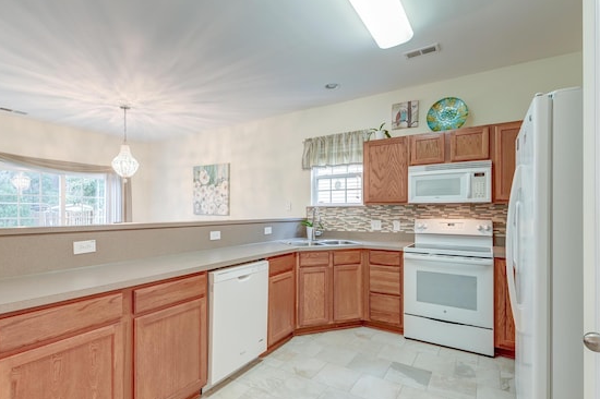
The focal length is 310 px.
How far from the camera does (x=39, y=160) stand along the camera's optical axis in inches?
177

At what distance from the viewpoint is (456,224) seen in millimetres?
2953

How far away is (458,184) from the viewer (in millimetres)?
2777

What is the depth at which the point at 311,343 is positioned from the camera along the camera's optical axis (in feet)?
8.98

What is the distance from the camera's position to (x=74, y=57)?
105 inches

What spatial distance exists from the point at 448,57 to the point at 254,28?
5.69 ft

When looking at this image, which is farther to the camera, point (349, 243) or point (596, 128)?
point (349, 243)

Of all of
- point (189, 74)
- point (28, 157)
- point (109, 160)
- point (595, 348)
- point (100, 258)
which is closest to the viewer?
point (595, 348)

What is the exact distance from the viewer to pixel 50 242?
1.73 metres

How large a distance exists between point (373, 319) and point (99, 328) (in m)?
2.41

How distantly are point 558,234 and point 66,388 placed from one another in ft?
6.83

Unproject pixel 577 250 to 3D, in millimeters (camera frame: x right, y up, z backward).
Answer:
(993, -182, -1088)

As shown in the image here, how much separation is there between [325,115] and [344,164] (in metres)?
0.74

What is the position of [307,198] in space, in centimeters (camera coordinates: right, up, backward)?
(10, 1, -410)

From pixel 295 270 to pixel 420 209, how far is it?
1514 millimetres

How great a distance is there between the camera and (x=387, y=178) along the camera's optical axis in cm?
320

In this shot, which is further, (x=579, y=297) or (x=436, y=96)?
(x=436, y=96)

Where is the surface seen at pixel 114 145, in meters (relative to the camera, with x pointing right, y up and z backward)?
(-3.31, 0.96, -5.46)

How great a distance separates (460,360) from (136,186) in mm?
5831

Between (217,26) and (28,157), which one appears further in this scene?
(28,157)

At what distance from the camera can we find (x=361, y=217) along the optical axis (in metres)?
3.67

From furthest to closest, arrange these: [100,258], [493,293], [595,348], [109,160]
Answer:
[109,160] → [493,293] → [100,258] → [595,348]

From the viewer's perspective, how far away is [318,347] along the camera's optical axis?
267 cm
